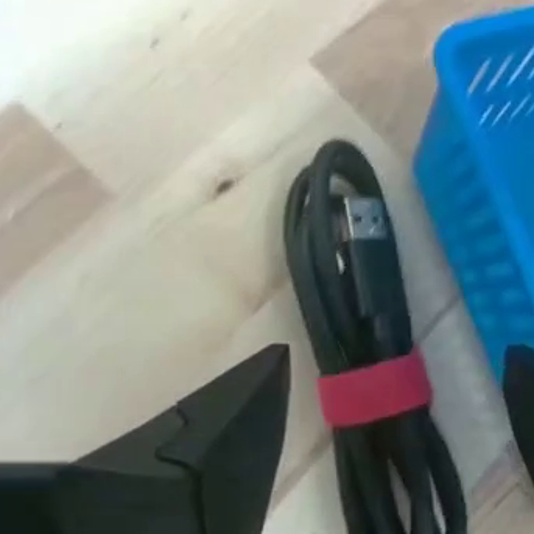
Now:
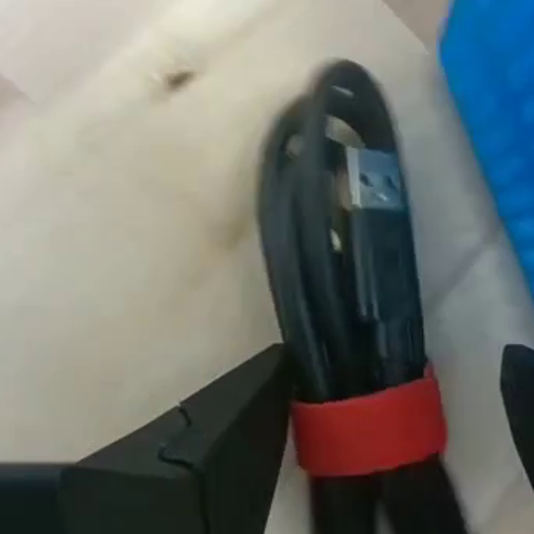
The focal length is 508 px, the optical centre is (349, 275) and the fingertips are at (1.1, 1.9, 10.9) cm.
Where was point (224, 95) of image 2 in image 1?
[257, 197]
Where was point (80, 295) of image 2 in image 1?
[145, 342]
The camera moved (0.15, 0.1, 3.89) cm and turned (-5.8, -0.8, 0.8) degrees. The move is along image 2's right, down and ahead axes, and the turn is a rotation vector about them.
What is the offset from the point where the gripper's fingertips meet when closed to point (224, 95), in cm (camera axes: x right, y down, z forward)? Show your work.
Same point in image 1: (257, 197)
Lens distortion: small
Corrected for the turn = (257, 197) rotated by (5.8, 0.8, -0.8) degrees = (261, 145)
Disparity in y = 145 - 95 = 50 px
Pixels from centre = 145 - 275 = -130 px
Depth = (focal length · move down - pixels from centre · move ahead) / disparity = (508 · 0.1 - (-130) · 3.89) / 50 = (50.8 - (-505.7)) / 50 = 556.5 / 50 = 11.1 cm
Right of the camera = (x - centre x) · depth / focal length = (224 - 349) · 11.1 / 508 = -2.7 cm
Down from the camera = (y - centre y) · depth / focal length = (95 - 275) · 11.1 / 508 = -3.9 cm
From the fingertips = (right, down, depth) - fingertips = (-2.7, -3.9, 11.1) - (1.1, 1.9, 10.9) = (-3.8, -5.8, 0.2) cm
Would closing now pinch that exact spot? no
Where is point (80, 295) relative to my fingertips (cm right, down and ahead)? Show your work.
Same point in image 1: (145, 342)
Lens distortion: small
Corrected for the turn = (145, 342) rotated by (5.8, 0.8, -0.8) degrees = (155, 293)
Disparity in x = 155 - 80 = 75 px
Pixels from centre = 155 - 349 = -194 px
Depth = (focal length · move right - pixels from centre · move ahead) / disparity = (508 · 0.15 - (-194) · 3.89) / 75 = (76.2 - (-754.66)) / 75 = 830.86 / 75 = 11.1 cm
Right of the camera = (x - centre x) · depth / focal length = (80 - 349) · 11.1 / 508 = -5.9 cm
Down from the camera = (y - centre y) · depth / focal length = (295 - 275) · 11.1 / 508 = 0.4 cm
From the fingertips = (right, down, depth) - fingertips = (-5.9, 0.4, 11.1) - (1.1, 1.9, 10.9) = (-7.0, -1.5, 0.2) cm
Would closing now pinch that exact spot? no
